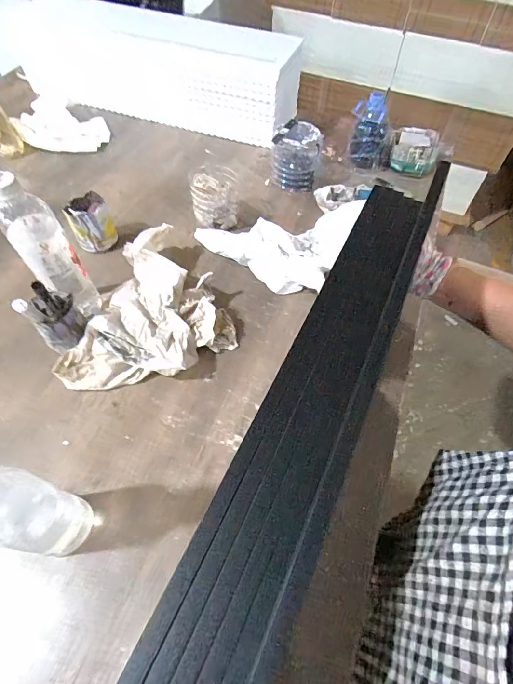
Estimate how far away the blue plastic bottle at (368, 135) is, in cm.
80.7
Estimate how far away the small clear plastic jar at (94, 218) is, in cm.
65.5
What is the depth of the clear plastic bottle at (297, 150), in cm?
77.8
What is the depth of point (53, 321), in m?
0.49
